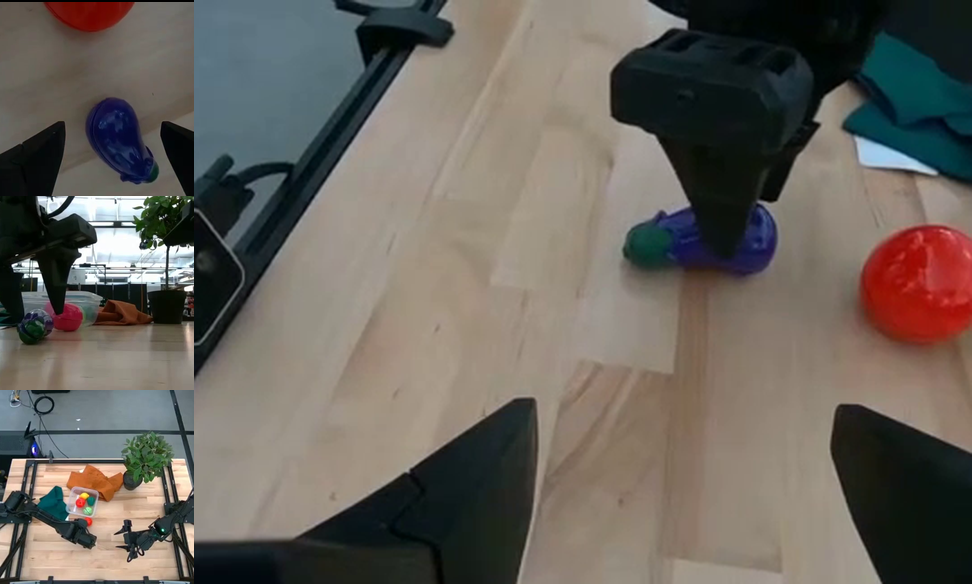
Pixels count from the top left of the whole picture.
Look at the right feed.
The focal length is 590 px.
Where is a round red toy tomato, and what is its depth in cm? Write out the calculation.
Pixel: (926, 284)
Edge pixels: (924, 225), (924, 344)
Size in pixels = 344 - 225 = 119 px
Actual size: about 5.4 cm
Distance from the camera = focal length * actual size / size in pixels = 590 * 5.4 / 119 = 26.8 cm
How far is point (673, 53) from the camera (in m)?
0.168
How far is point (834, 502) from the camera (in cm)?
23.1
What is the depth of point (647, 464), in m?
0.233
